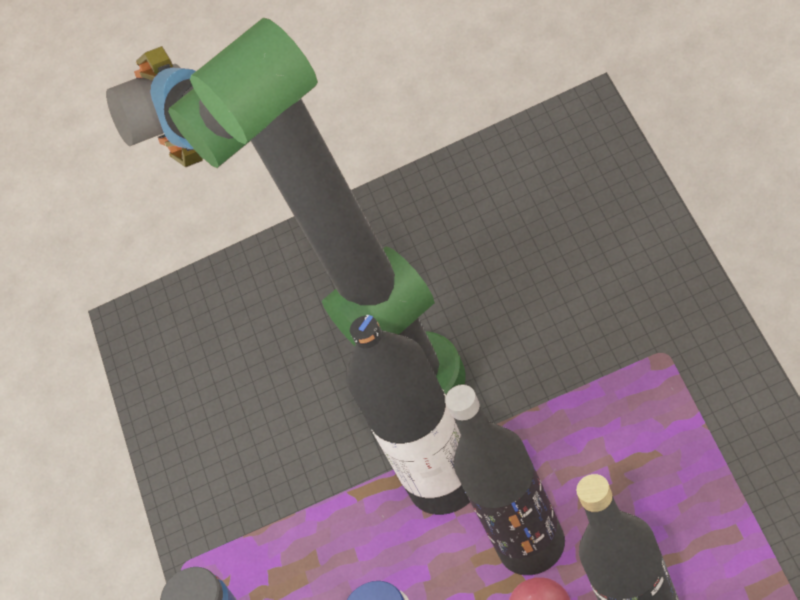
Could you estimate how far the bottle near x=406, y=414 is from the camera?
A. 2.02 metres B. 4.15 metres C. 2.90 metres D. 5.94 metres
A.

Could you estimate how far the spot at pixel x=542, y=590 is from the camera?
A. 4.19 metres B. 2.02 metres C. 0.97 metres D. 0.47 metres
B.

Could you estimate how far the spot at pixel x=259, y=54 is from the camera?
A. 4.00 metres B. 1.88 metres
B.

Could you estimate how far the spot at pixel x=454, y=491 is from the camera?
A. 3.33 metres B. 2.15 metres
B.

Could you estimate how far the spot at pixel x=256, y=15 is from the camera?
A. 2.01 metres B. 1.00 metres C. 4.04 metres
C.

Could you estimate how far the spot at pixel x=446, y=13 is from the camera?
A. 3.88 metres B. 5.90 metres C. 2.55 metres
A.

